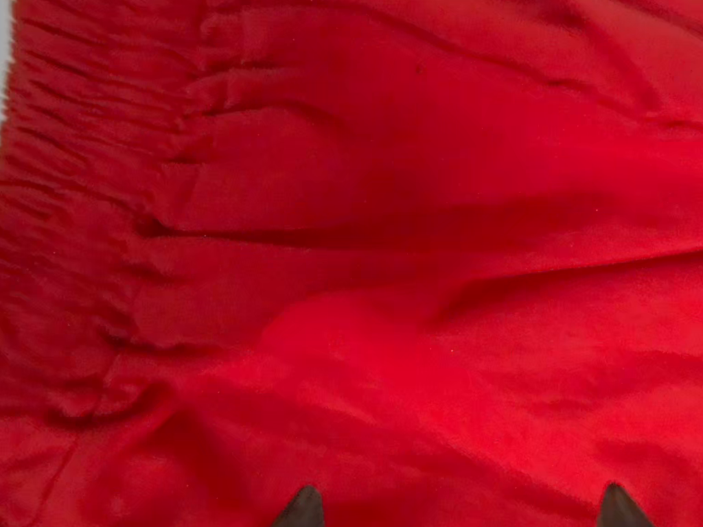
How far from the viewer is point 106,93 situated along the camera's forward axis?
0.494ft

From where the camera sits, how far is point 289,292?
156mm

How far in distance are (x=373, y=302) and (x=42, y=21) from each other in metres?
0.12

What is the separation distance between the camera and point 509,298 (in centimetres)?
16.4

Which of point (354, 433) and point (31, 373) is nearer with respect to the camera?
point (31, 373)

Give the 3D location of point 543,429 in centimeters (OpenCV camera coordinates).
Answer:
(7.5, 6.1, 17.1)

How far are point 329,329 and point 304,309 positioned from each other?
10mm

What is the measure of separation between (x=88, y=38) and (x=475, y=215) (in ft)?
0.42

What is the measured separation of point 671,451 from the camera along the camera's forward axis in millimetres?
178

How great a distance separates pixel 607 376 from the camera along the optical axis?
170 mm

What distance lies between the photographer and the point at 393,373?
0.17 m

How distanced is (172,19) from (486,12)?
0.333ft

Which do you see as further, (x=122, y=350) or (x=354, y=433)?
(x=354, y=433)

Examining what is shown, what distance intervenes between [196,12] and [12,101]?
0.05m

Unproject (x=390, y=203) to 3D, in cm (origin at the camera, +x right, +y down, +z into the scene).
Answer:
(1.5, -2.0, 16.4)

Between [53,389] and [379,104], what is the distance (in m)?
0.12

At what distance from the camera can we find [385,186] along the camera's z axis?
0.16 metres

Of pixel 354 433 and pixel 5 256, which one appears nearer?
pixel 5 256

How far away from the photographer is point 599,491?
0.571 feet

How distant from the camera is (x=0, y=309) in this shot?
0.466 ft

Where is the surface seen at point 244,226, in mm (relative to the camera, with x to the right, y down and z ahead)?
(-32, -11, 158)
